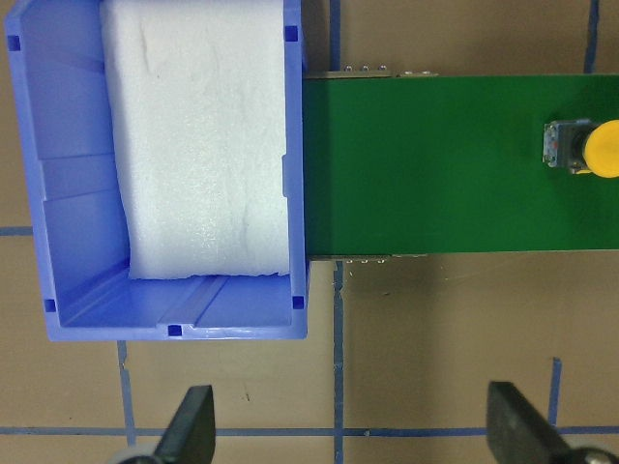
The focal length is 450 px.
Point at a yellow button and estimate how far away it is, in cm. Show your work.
Location: (592, 150)
Edges: (601, 125), (601, 176)
Span in pixels = 176 - 125 = 51 px
True span: about 3.5 cm
Depth = focal length * true span / span in pixels = 450 * 3.5 / 51 = 30.9 cm
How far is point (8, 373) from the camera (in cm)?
51.0
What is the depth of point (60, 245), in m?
0.35
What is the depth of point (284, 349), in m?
0.50
